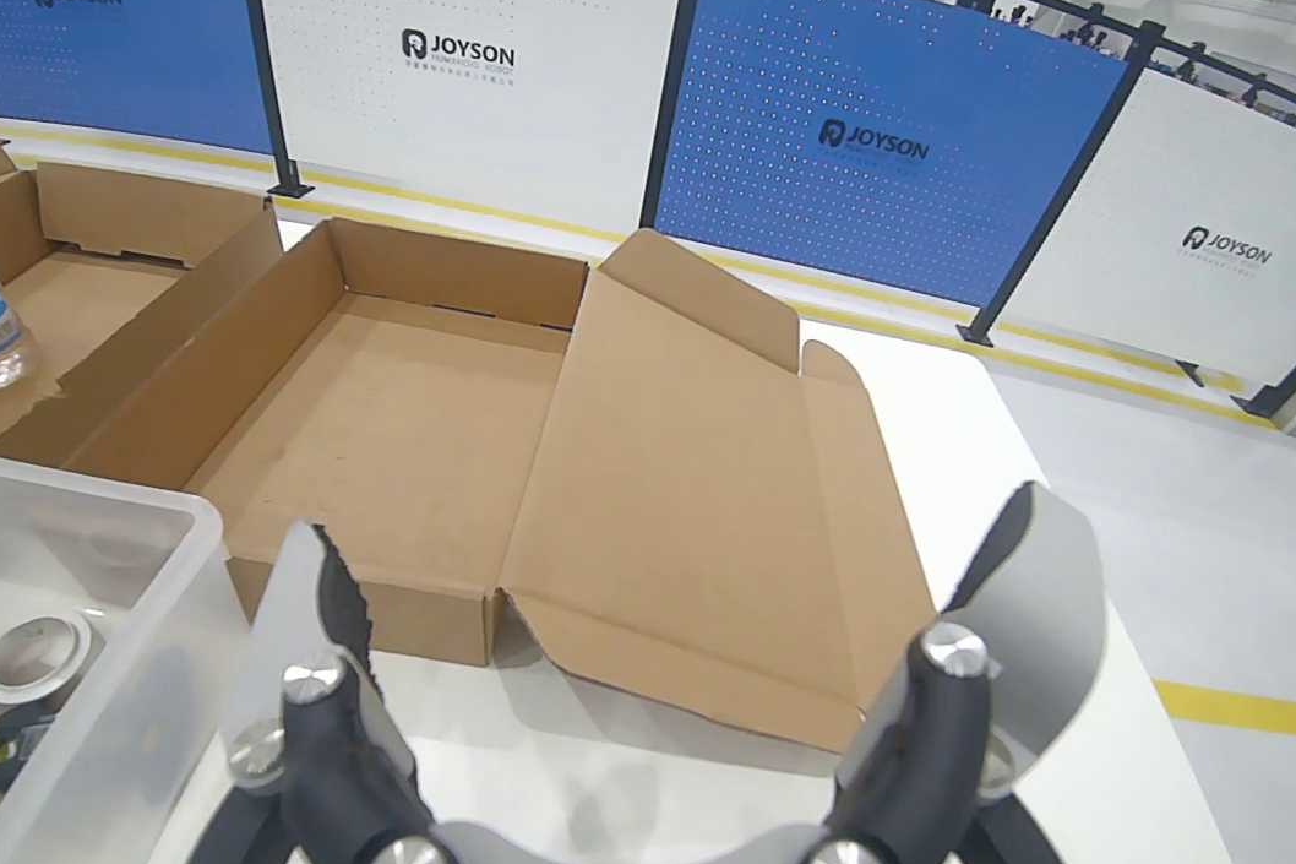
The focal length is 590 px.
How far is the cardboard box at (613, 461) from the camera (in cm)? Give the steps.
Physical size: about 48.6 cm
Endpoints: (154, 359), (907, 527)
Apparent size = sqrt((907 - 154)^2 + (527 - 359)^2) = 772 px
Depth = focal length * physical size / apparent size = 590 * 48.6 / 772 = 37.1 cm
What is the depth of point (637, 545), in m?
0.31
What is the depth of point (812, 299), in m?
2.38
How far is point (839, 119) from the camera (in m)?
2.01
